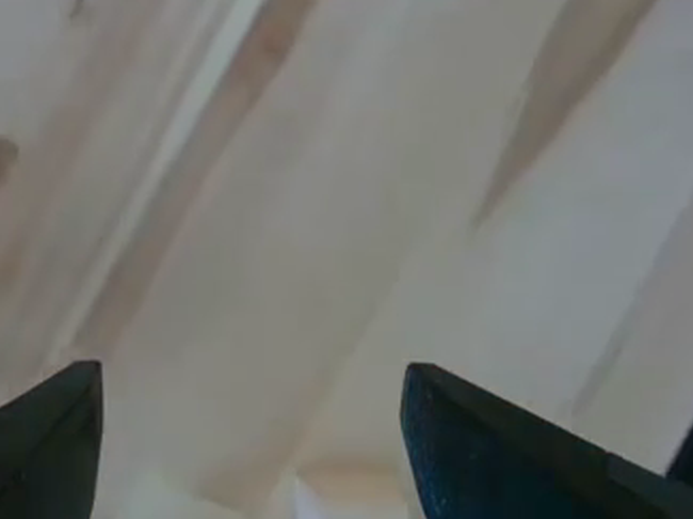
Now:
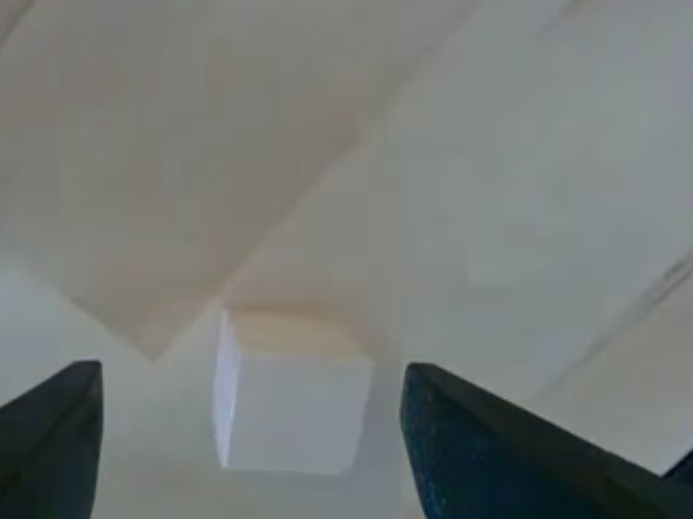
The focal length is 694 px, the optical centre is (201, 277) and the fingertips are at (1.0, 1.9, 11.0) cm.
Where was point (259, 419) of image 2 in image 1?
out of view
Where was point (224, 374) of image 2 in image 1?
out of view
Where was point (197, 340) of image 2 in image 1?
[281, 500]
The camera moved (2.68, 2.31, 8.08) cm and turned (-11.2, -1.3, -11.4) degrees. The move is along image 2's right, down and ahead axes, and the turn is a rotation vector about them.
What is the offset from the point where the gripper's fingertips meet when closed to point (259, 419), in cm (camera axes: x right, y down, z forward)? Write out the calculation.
In image 1: out of view, so can't triangulate
Depth by eye ≈ 14.3 cm
Right of the camera = (x - centre x) · depth / focal length = (259 - 201) · 14.3 / 694 = 1.2 cm
Down from the camera = (y - centre y) · depth / focal length = (419 - 277) · 14.3 / 694 = 2.9 cm
From the fingertips = (right, down, depth) - fingertips = (1.2, 2.9, 14.3) - (1.0, 1.9, 11.0) = (0.2, 1.0, 3.3) cm
Between the fingers? no
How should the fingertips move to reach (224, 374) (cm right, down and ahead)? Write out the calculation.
In image 1: out of view, so can't triangulate
Depth by eye ≈ 16.2 cm
Right of the camera = (x - centre x) · depth / focal length = (224 - 201) · 16.2 / 694 = 0.5 cm
Down from the camera = (y - centre y) · depth / focal length = (374 - 277) · 16.2 / 694 = 2.3 cm
From the fingertips = (right, down, depth) - fingertips = (0.5, 2.3, 16.2) - (1.0, 1.9, 11.0) = (-0.5, 0.4, 5.2) cm
Between the fingers? no
